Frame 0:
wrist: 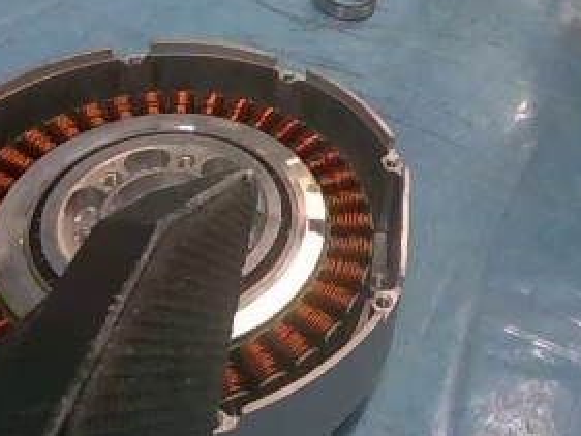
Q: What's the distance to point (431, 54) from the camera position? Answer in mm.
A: About 241 millimeters.
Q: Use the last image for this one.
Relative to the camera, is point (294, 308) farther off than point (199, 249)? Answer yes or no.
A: Yes.
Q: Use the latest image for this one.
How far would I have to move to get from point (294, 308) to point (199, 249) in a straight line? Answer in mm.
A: About 58 millimeters.
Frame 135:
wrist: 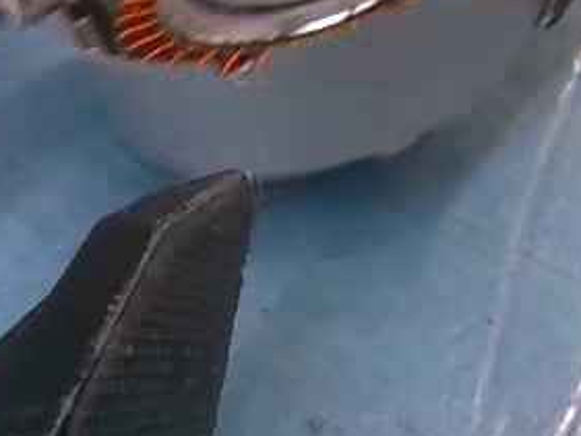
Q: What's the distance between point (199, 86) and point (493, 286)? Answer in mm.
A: About 62 millimeters.
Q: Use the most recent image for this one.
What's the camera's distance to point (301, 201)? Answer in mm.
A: About 161 millimeters.
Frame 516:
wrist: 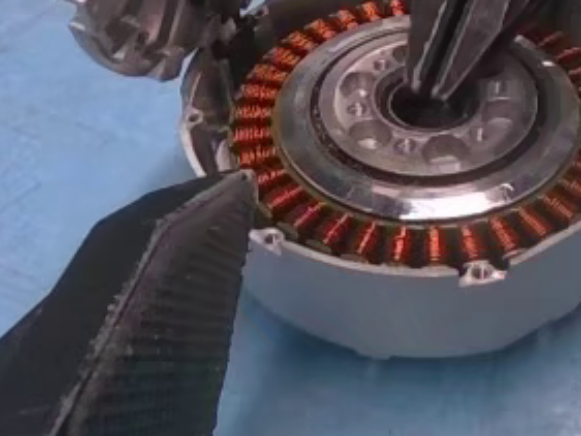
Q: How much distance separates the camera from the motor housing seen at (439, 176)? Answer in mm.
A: About 142 millimeters.
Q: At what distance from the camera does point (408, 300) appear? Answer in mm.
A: About 129 millimeters.
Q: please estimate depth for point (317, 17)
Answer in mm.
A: About 179 millimeters.
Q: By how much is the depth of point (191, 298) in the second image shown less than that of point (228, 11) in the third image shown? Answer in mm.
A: 76 millimeters.
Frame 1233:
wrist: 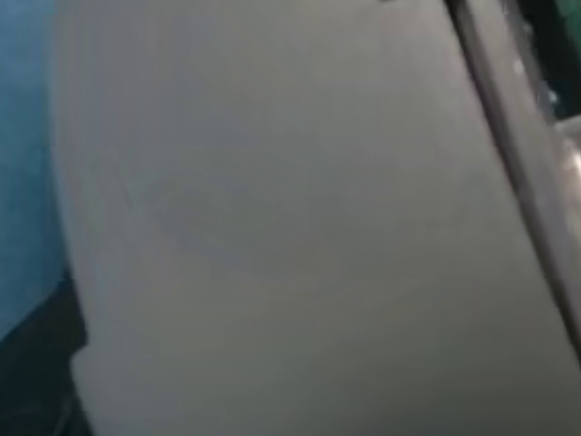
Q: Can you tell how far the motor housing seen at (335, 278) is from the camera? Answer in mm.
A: About 60 millimeters.
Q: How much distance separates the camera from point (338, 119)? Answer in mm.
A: About 61 millimeters.
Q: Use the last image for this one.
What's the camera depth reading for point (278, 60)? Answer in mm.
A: About 64 millimeters.
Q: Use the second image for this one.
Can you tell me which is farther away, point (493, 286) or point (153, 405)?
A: Point (493, 286).
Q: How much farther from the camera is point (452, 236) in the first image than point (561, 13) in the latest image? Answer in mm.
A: 126 millimeters.
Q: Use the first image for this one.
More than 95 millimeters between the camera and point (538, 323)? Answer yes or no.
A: Yes.
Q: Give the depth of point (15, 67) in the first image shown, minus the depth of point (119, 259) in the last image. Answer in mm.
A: 164 millimeters.
